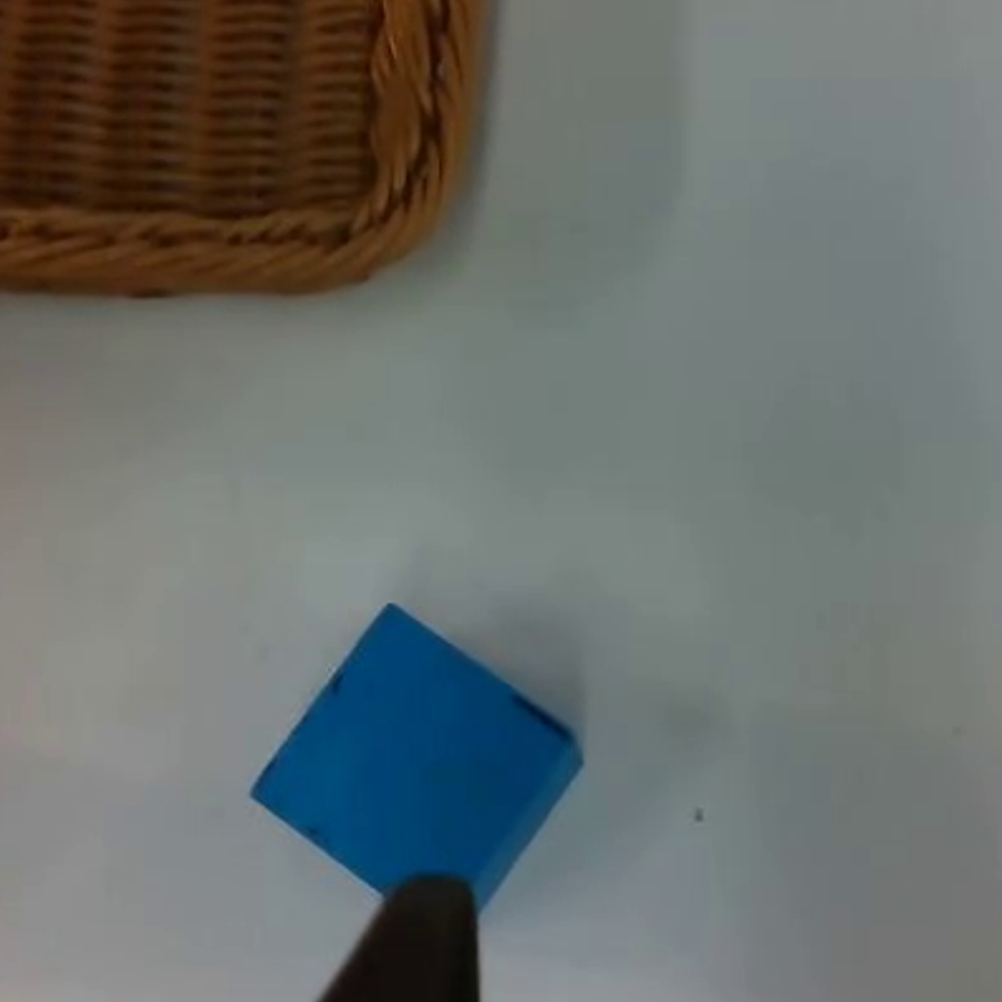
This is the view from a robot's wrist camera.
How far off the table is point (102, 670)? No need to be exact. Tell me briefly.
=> Its height is 0 mm.
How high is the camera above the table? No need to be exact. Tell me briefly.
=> It's 363 mm up.
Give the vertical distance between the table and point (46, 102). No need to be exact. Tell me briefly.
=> Its height is 18 mm.
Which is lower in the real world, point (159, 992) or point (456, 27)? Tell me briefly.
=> Point (159, 992) is lower.
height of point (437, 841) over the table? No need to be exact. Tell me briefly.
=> Its height is 40 mm.
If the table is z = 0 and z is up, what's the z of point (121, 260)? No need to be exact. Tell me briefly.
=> It's 63 mm up.
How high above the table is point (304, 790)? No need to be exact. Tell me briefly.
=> It's 43 mm up.
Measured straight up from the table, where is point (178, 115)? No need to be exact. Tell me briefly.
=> It's 18 mm up.
